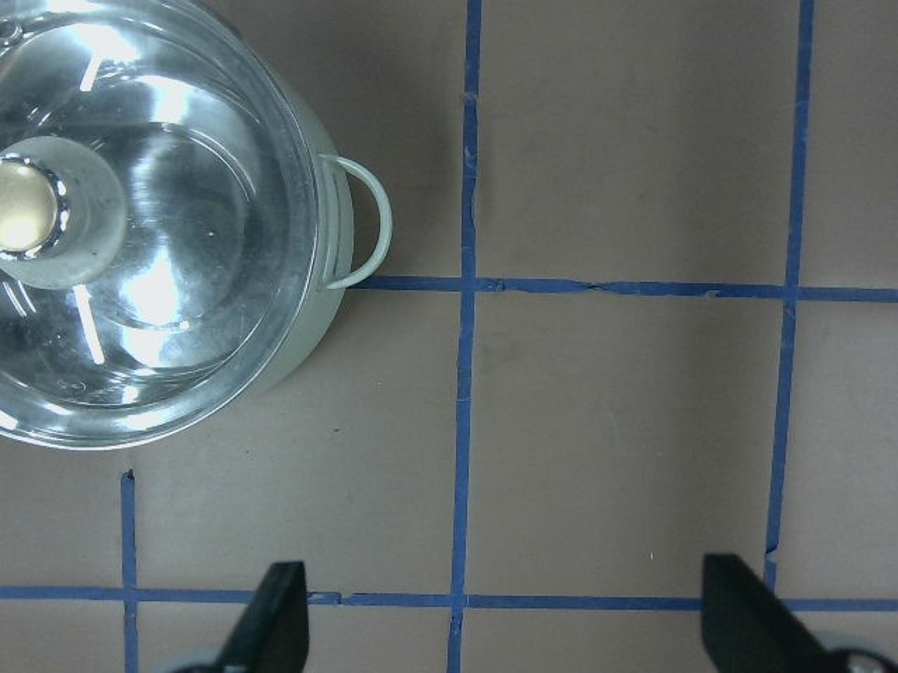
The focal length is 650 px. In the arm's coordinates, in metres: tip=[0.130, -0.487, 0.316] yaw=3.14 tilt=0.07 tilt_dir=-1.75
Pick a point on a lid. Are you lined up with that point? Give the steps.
Lid: pixel (157, 175)
Where the gripper would land: (465, 404)
Gap right in the picture ≈ -0.177 m
Gap up in the picture ≈ 0.150 m
Picture right, in the arm's axes = (cos(yaw), sin(yaw)) = (cos(3.14), sin(3.14)) = (-1.000, 0.002)
Picture up, in the arm's axes = (-sin(yaw), cos(yaw)) = (-0.002, -1.000)
Move = gap right · picture right + gap up · picture up = -0.177 · (-1.000, 0.002) + 0.150 · (-0.002, -1.000) = (0.177, -0.150) m
Target = tip + move = (0.130, -0.487) + (0.177, -0.150) = (0.307, -0.637) m
Distance to move = √(0.177² + (-0.150)²) = 0.232 m
Lined up (within 0.02 m)? 0.232 ≥ 0.02, so no
